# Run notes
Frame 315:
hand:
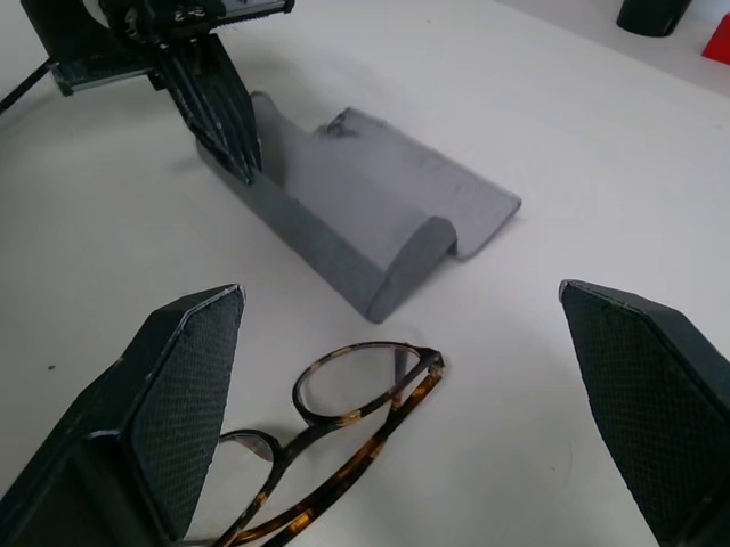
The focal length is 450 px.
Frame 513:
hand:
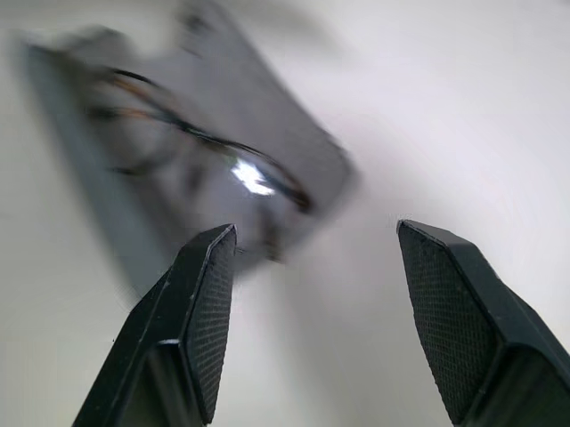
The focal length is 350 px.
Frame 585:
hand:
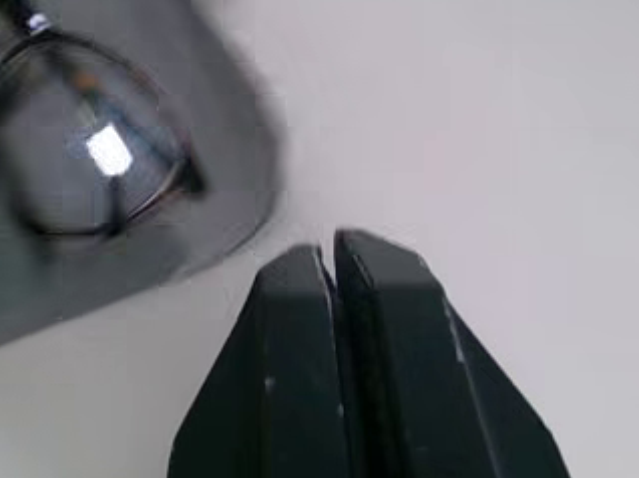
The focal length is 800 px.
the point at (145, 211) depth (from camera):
21.3 cm
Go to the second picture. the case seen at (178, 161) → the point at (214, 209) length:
3.6 cm
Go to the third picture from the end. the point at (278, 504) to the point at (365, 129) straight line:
24.6 cm
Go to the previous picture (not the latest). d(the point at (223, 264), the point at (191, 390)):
3.0 cm
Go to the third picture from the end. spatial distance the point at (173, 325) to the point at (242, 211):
19.1 cm
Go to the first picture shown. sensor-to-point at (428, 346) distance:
20.0 cm
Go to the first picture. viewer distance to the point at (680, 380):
6.3 cm
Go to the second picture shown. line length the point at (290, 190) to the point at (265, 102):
6.3 cm
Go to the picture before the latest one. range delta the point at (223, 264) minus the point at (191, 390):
2.3 cm
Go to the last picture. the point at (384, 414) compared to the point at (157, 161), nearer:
The point at (384, 414)
